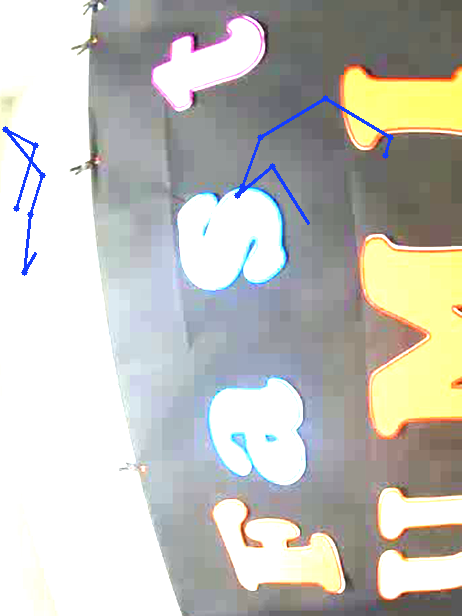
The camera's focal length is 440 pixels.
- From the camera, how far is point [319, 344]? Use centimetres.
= 76.0
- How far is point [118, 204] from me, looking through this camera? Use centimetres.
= 91.9
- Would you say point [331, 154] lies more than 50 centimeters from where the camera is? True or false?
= True
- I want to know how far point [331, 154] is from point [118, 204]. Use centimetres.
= 51.7
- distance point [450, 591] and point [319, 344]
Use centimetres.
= 67.5
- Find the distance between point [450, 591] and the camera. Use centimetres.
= 71.2
